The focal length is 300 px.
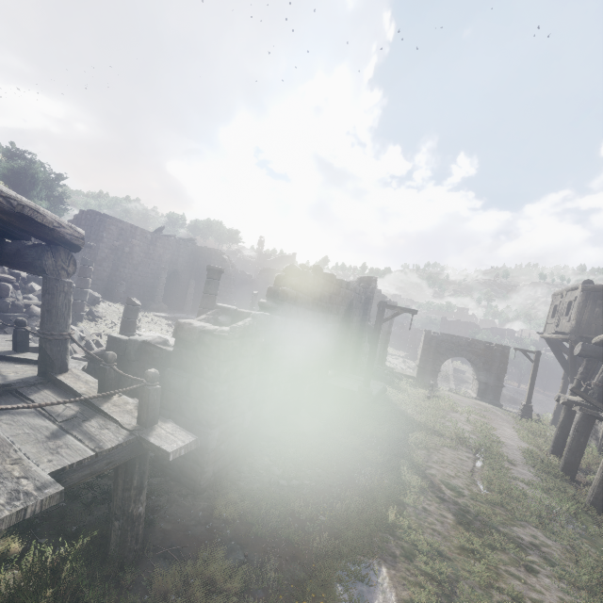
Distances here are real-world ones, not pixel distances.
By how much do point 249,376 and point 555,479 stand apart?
1079cm

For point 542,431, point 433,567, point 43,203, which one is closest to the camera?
point 433,567

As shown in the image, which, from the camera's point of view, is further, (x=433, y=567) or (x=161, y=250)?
(x=161, y=250)

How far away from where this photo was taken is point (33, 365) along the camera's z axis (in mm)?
5805

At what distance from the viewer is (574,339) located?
51.4ft

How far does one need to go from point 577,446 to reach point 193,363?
1303 centimetres

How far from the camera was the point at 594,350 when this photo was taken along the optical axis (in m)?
11.9

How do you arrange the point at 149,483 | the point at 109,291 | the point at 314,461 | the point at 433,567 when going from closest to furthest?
1. the point at 433,567
2. the point at 149,483
3. the point at 314,461
4. the point at 109,291

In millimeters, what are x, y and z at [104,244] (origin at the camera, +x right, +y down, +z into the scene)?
(-14894, -4301, 22750)

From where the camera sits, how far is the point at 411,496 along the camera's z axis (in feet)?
22.5

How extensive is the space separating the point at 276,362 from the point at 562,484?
32.6ft

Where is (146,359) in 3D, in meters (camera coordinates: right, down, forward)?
(-3.65, 1.36, 7.10)

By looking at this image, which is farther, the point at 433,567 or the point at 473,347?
the point at 473,347

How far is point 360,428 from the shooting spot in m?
10.7

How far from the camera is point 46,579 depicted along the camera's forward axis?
3205mm

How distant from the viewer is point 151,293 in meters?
27.9

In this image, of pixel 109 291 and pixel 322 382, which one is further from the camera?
pixel 109 291

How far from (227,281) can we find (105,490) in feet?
84.5

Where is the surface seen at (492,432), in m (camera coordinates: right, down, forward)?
(8.50, 5.86, 13.44)

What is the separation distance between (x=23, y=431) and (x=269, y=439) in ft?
19.3

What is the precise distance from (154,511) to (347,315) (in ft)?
41.0

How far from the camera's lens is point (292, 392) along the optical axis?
1041 centimetres

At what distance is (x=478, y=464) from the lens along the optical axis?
9656 millimetres
